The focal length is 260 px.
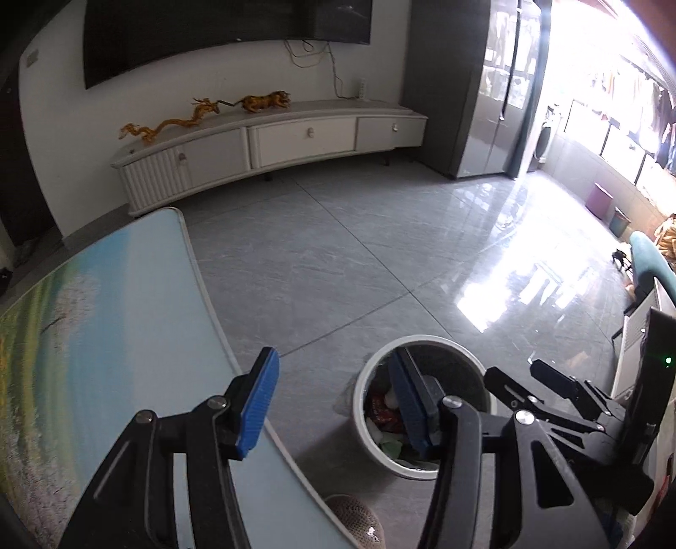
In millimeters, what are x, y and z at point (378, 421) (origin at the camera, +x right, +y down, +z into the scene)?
(88, 274, 466)

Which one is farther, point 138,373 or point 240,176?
point 240,176

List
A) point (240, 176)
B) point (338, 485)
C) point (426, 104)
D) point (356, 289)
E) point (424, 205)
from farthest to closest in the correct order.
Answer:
point (426, 104) → point (424, 205) → point (240, 176) → point (356, 289) → point (338, 485)

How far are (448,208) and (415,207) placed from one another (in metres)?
0.21

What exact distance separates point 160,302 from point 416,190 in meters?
1.46

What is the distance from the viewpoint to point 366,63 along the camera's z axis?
48.35 inches

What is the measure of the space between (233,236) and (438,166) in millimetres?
1429

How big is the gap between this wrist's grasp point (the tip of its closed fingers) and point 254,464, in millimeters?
99

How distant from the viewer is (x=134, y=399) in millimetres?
149

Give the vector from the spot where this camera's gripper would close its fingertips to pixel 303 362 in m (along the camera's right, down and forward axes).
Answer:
(-0.083, 0.174, 0.545)

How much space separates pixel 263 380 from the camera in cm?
9.5

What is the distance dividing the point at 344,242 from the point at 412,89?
1398 mm

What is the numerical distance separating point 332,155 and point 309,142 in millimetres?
174

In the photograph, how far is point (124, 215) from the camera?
3.395 ft

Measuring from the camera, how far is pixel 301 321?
30.00 inches

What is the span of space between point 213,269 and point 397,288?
663 millimetres

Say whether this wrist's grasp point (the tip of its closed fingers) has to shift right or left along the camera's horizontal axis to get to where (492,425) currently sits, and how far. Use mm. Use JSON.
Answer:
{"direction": "right", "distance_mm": 53}

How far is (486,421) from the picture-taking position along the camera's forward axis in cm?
6.9

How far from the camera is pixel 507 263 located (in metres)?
1.03

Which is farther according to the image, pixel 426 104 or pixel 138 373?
pixel 426 104

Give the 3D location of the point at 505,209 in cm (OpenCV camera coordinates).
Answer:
(115.1, -50.9, 141.7)

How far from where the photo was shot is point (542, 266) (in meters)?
1.06

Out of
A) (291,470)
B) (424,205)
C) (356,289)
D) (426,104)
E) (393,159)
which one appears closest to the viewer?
(291,470)

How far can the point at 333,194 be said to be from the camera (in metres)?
1.27

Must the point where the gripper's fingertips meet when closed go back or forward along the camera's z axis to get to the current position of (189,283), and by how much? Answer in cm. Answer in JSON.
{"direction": "forward", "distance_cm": 10.2}

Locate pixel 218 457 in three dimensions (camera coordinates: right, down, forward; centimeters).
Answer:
(-3.1, 4.7, 5.4)
